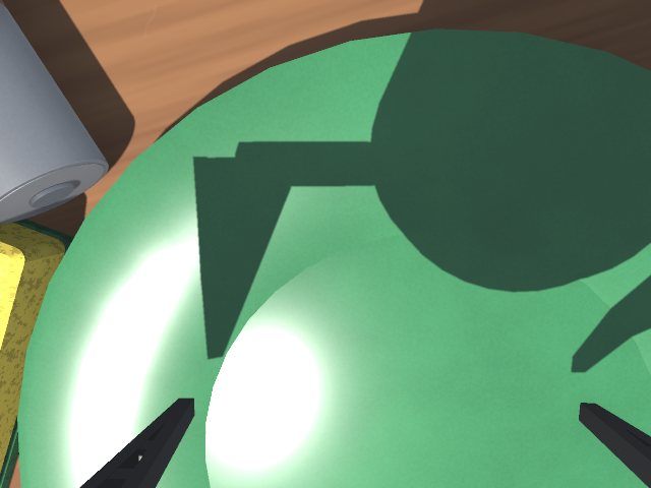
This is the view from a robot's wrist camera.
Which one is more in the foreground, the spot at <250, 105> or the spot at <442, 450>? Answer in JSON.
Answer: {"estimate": "spot at <250, 105>"}
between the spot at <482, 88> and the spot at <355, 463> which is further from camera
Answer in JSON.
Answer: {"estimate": "spot at <355, 463>"}
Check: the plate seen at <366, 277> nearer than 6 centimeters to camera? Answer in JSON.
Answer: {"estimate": false}
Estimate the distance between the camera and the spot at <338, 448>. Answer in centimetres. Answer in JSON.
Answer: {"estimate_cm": 13.9}
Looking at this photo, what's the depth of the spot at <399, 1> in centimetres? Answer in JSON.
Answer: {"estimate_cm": 12.4}
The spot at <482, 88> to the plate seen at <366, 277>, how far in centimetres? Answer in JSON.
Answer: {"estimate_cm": 6.0}
